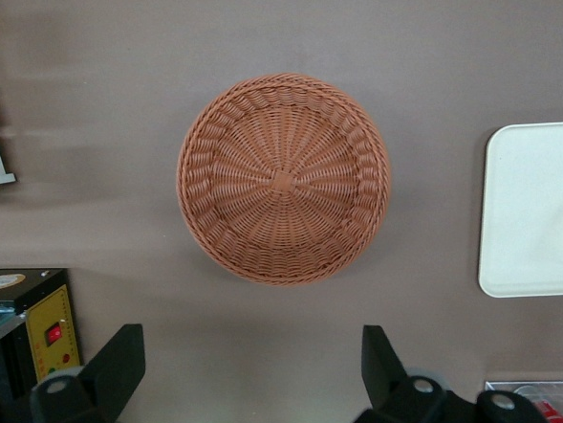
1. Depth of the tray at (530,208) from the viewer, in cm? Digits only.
55.3
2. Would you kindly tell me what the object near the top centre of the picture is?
A round wicker basket
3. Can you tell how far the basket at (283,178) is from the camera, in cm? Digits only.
54.7
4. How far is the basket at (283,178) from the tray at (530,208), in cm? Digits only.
37.4
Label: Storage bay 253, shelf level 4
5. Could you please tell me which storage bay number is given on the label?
Bay 253
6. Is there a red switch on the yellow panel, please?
Yes, there is.
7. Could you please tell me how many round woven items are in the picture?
One
